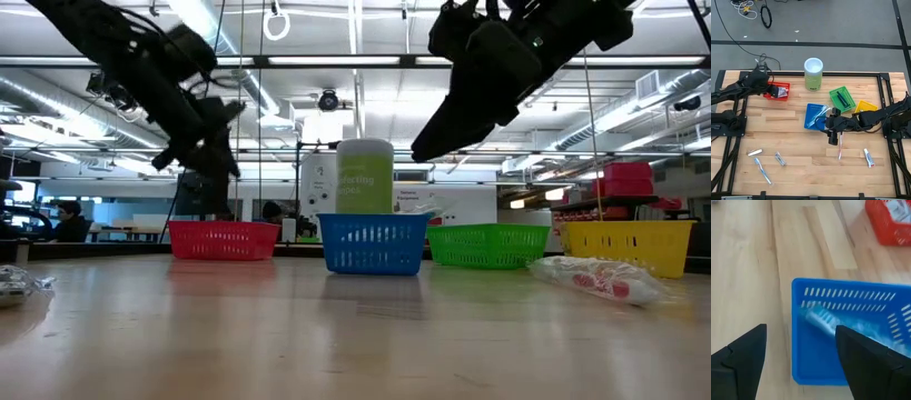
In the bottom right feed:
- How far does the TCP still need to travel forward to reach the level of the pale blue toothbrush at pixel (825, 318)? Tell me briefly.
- Approximately 0.097 meters.
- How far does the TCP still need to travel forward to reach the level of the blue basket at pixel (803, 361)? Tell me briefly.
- Approximately 0.082 meters.
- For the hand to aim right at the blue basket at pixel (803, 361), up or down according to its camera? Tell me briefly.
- Down from the camera's view.
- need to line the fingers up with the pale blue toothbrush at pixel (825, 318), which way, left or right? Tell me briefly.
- Confirmed: right.
